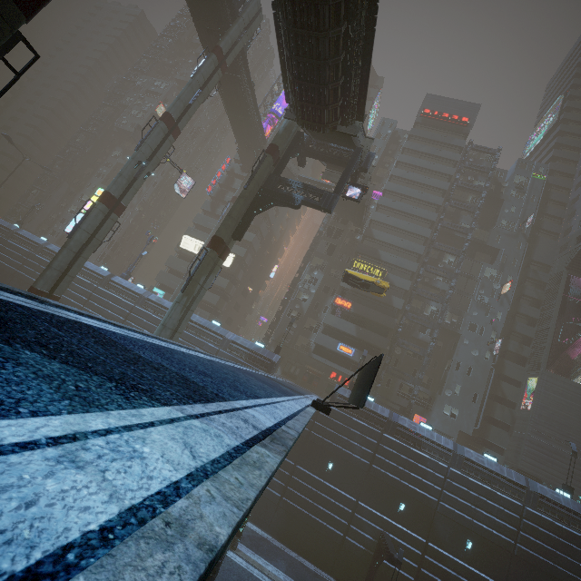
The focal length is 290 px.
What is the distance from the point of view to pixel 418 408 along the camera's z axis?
38219 millimetres

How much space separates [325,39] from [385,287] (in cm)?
1867

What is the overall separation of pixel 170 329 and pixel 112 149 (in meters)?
63.4

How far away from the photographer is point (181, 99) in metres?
26.2

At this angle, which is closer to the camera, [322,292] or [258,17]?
[258,17]

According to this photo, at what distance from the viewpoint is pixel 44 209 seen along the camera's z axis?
58344mm

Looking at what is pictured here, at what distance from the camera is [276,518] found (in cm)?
2566

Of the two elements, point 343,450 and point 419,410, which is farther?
point 419,410

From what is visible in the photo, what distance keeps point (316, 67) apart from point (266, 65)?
7895cm

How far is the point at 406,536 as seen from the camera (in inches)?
945

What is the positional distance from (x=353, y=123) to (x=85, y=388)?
22.3 meters

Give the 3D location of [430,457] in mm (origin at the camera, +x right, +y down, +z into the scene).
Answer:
(12553, 14909, 26000)

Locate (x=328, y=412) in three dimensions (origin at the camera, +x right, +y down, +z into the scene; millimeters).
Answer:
(1448, 4692, 11164)

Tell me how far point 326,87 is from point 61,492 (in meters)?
20.1

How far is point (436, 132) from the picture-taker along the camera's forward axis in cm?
4944

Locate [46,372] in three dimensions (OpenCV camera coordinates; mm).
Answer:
(-1737, 586, 2070)

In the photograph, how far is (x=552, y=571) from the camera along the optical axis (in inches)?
876

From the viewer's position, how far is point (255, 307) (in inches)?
2906

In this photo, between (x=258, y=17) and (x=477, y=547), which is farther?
(x=258, y=17)

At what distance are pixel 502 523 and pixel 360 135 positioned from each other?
34.1m

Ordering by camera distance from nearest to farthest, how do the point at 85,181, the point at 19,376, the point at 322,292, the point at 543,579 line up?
the point at 19,376 < the point at 543,579 < the point at 322,292 < the point at 85,181

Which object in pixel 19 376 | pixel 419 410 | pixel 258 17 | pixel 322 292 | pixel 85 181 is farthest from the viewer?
pixel 85 181

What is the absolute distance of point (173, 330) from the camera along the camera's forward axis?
65.3 ft
